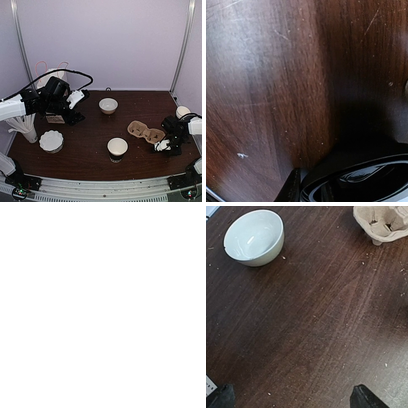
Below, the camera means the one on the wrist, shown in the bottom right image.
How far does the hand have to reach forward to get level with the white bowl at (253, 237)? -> 32.2 centimetres.
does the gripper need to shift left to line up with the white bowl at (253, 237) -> Yes.
